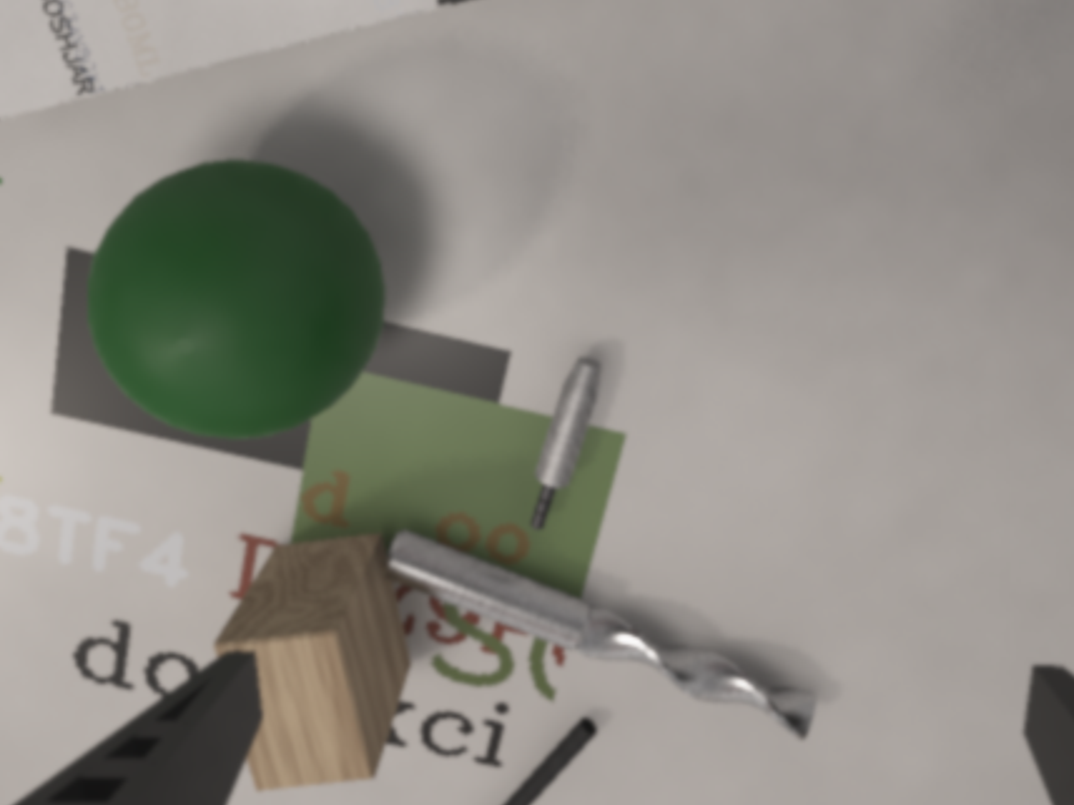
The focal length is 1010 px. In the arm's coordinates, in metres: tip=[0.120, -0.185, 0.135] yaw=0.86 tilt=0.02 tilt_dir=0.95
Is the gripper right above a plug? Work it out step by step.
Plug: at (565, 435)
Going straight down, the gripper lands at: (634, 357)
Gap right in the image ≈ -0.016 m
Gap up in the image ≈ -0.017 m
Image right, in the arm's axes = (cos(yaw), sin(yaw)) = (cos(0.86), sin(0.86)) = (0.652, 0.758)
Image up, in the arm's axes = (-sin(yaw), cos(yaw)) = (-0.758, 0.652)
Move = gap right × image right + gap up × image up = -0.016 × (0.652, 0.758) + (-0.017) × (-0.758, 0.652) = (0.002, -0.023) m
Target = tip + move = (0.120, -0.185) + (0.002, -0.023) = (0.122, -0.208) m
Distance to move = √(0.002² + (-0.023)²) = 0.023 m
Lined up (within 0.02 m)? 0.023 ≥ 0.02, so no
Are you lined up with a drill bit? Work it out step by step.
Drill bit: at (583, 628)
Going straight down, the gripper lands at: (634, 357)
Gap right in the image ≈ -0.013 m
Gap up in the image ≈ -0.066 m
Image right, in the arm's axes = (cos(yaw), sin(yaw)) = (cos(0.86), sin(0.86)) = (0.652, 0.758)
Image up, in the arm's axes = (-sin(yaw), cos(yaw)) = (-0.758, 0.652)
Move = gap right × image right + gap up × image up = -0.013 × (0.652, 0.758) + (-0.066) × (-0.758, 0.652) = (0.042, -0.053) m
Target = tip + move = (0.120, -0.185) + (0.042, -0.053) = (0.162, -0.238) m
Distance to move = √(0.042² + (-0.053)²) = 0.068 m
Lined up (within 0.02 m)? 0.068 ≥ 0.02, so no
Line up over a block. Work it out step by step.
Block: at (322, 660)
Going straight down, the gripper lands at: (634, 357)
Gap right in the image ≈ -0.067 m
Gap up in the image ≈ -0.054 m
Image right, in the arm's axes = (cos(yaw), sin(yaw)) = (cos(0.86), sin(0.86)) = (0.652, 0.758)
Image up, in the arm's axes = (-sin(yaw), cos(yaw)) = (-0.758, 0.652)
Move = gap right × image right + gap up × image up = -0.067 × (0.652, 0.758) + (-0.054) × (-0.758, 0.652) = (-0.003, -0.086) m
Target = tip + move = (0.120, -0.185) + (-0.003, -0.086) = (0.117, -0.271) m
Distance to move = √((-0.003)² + (-0.086)²) = 0.086 m
Lined up before moving (within 0.02 m)? 0.086 ≥ 0.02, so no
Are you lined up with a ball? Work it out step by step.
Ball: at (237, 299)
Going straight down, the gripper lands at: (634, 357)
Gap right in the image ≈ -0.071 m
Gap up in the image ≈ 0.031 m
Image right, in the arm's axes = (cos(yaw), sin(yaw)) = (cos(0.86), sin(0.86)) = (0.652, 0.758)
Image up, in the arm's axes = (-sin(yaw), cos(yaw)) = (-0.758, 0.652)
Move = gap right × image right + gap up × image up = -0.071 × (0.652, 0.758) + 0.031 × (-0.758, 0.652) = (-0.070, -0.034) m
Target = tip + move = (0.120, -0.185) + (-0.070, -0.034) = (0.050, -0.219) m
Distance to move = √((-0.070)² + (-0.034)²) = 0.078 m
Lined up (within 0.02 m)? 0.078 ≥ 0.02, so no
